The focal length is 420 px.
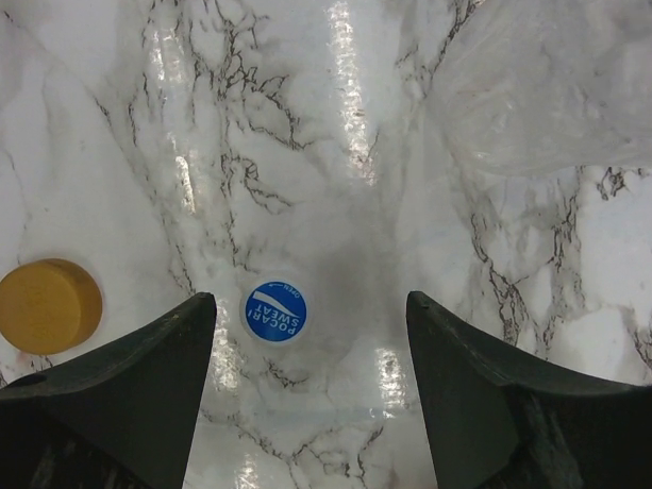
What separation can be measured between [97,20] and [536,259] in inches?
8.21

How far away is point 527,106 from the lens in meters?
0.17

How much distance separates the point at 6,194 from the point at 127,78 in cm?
7.2

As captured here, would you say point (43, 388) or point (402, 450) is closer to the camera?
point (43, 388)

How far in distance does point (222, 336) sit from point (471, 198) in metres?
0.12

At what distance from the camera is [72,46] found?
17.0 cm

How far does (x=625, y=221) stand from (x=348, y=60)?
0.14 metres

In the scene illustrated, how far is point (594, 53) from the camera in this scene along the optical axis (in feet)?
0.56

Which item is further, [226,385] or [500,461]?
[226,385]

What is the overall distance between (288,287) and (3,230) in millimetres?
126

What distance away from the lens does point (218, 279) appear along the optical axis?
0.18 m

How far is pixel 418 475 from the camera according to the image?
189 millimetres

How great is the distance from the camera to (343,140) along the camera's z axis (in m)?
0.17

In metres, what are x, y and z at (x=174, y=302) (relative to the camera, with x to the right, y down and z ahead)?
(-0.066, 0.025, 0.181)

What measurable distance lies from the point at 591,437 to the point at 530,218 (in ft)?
0.47

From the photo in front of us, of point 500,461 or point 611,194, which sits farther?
point 611,194

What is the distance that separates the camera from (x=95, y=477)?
7.4 centimetres

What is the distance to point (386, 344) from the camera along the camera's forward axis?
183mm

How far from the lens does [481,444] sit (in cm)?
7.8

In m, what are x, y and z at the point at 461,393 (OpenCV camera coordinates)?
(0.029, 0.032, 0.090)

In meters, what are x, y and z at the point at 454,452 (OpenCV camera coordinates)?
(0.030, 0.048, 0.095)
